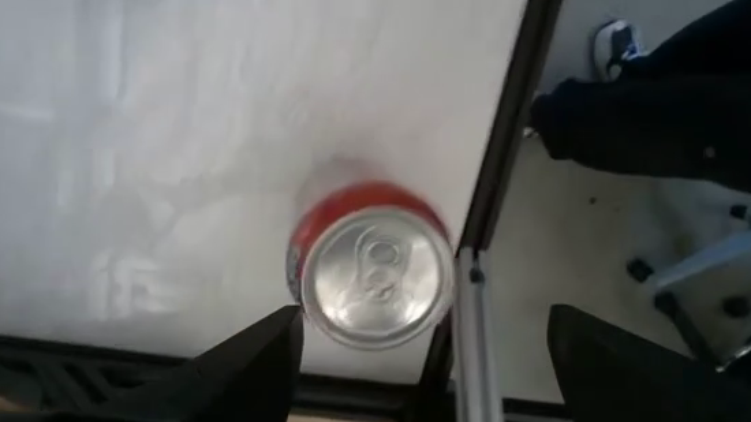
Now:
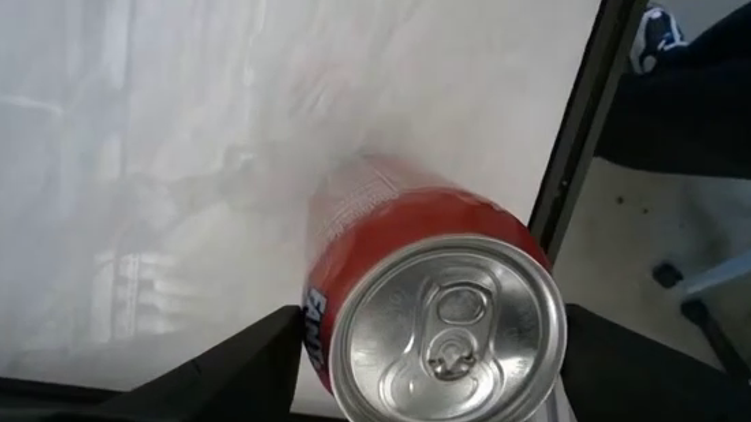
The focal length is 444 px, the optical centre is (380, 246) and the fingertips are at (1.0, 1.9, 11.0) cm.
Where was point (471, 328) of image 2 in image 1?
[391, 267]
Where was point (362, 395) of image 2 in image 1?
[327, 317]
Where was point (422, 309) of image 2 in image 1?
[359, 255]
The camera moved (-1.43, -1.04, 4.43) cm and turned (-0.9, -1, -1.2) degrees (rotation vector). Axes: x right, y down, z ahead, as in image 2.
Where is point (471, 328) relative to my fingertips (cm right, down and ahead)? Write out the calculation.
Same point in image 1: (391, 267)
Lens distortion: small
With the camera's turn undone = (391, 267) rotated by (0.9, 1, 1.2) degrees = (398, 260)
Parallax in x = 398 − 471 = -73 px
Pixels from centre = 398 − 380 = 18 px
Depth = (focal length × move right − pixels from centre × move ahead) / parallax = (444 × (-1.43) − 18 × 4.43) / (-73) = (-634.92 − 79.74) / (-73) = -714.66 / (-73) = 9.8 cm
Right of the camera = (x − centre x) × depth / focal length = (471 − 380) × 9.8 / 444 = 2.0 cm
Down from the camera = (y − centre y) × depth / focal length = (328 − 246) × 9.8 / 444 = 1.8 cm
From the fingertips = (right, down, depth) − fingertips = (2.0, 1.8, 9.8) − (1.0, 1.9, 11.0) = (1.0, -0.1, -1.2) cm
Between the fingers? yes
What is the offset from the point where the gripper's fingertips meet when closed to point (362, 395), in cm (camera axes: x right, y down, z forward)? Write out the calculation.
Same point in image 1: (327, 317)
Lens distortion: small
With the camera's turn undone = (327, 317) rotated by (0.9, 1, 1.2) degrees = (334, 309)
Parallax in y = 309 − 395 = -86 px
Pixels from centre = 309 − 246 = 63 px
Depth = (focal length × move down − pixels from centre × move ahead) / parallax = (444 × (-1.04) − 63 × 4.43) / (-86) = (-461.76 − 279.09) / (-86) = -740.85 / (-86) = 8.6 cm
Right of the camera = (x − centre x) × depth / focal length = (362 − 380) × 8.6 / 444 = -0.3 cm
Down from the camera = (y − centre y) × depth / focal length = (395 − 246) × 8.6 / 444 = 2.9 cm
From the fingertips = (right, down, depth) − fingertips = (-0.3, 2.9, 8.6) − (1.0, 1.9, 11.0) = (-1.3, 1.0, -2.4) cm
Between the fingers? maybe
